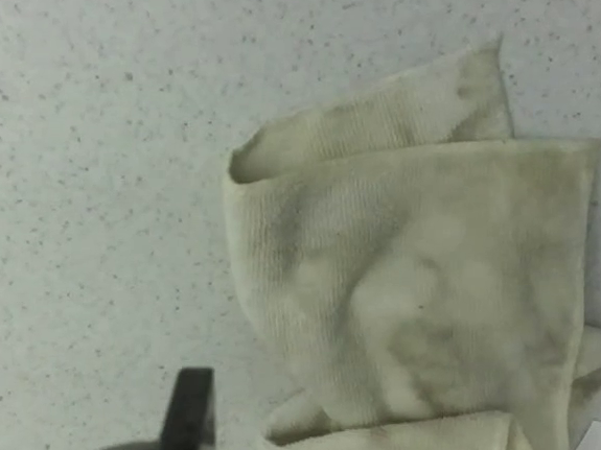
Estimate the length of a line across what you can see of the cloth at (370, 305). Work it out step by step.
True size ≈ 14.2 cm
Edges: (252, 324), (582, 273)
Apparent size = √((582 − 252)² + (324 − 273)²) = 334 px
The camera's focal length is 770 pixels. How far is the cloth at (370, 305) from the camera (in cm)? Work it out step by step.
Distance from the camera = focal length × true size ÷ apparent size = 770 × 14.2 ÷ 334 = 32.7 cm
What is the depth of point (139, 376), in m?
0.359
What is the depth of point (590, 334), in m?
0.341
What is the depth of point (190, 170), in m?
0.313
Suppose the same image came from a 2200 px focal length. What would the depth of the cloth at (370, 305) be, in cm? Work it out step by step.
Distance from the camera = focal length × true size ÷ apparent size = 2200 × 14.2 ÷ 334 = 93.5 cm
